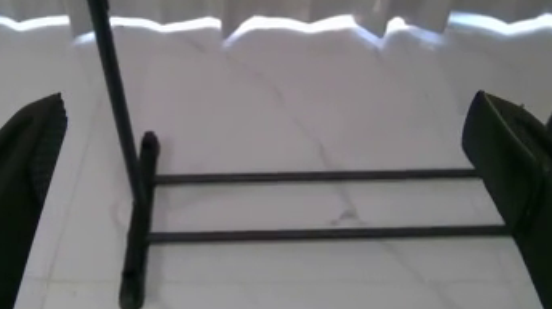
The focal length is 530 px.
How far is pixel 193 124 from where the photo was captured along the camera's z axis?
1205 mm

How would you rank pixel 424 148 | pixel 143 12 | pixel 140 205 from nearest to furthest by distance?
pixel 140 205
pixel 424 148
pixel 143 12

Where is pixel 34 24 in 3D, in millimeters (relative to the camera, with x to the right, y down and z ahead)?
(-699, -376, 1424)

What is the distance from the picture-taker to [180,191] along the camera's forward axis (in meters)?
1.064

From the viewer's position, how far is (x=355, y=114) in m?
1.258

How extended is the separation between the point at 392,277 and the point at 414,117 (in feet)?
1.477

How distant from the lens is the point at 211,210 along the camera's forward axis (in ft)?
3.397

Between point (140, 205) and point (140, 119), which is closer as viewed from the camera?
point (140, 205)

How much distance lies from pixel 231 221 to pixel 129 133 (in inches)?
12.30

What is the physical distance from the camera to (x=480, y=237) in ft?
3.380

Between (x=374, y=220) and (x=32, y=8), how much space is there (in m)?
1.093

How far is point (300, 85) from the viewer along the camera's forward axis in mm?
1325

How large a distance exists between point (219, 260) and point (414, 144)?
0.523m

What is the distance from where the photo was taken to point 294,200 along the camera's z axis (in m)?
1.067

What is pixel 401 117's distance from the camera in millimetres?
1263

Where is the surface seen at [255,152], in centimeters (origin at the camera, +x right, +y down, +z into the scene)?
(-4.6, -0.5, 115.5)

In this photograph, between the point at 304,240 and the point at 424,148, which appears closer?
the point at 304,240

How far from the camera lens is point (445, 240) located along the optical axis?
102.0 centimetres

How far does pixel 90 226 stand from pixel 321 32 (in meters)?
0.853

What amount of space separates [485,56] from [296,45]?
0.511 metres

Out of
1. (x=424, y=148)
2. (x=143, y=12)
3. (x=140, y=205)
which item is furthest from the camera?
(x=143, y=12)

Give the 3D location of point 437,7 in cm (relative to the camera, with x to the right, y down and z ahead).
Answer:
(43.1, -40.0, 142.6)

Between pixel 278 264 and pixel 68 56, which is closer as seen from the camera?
pixel 278 264
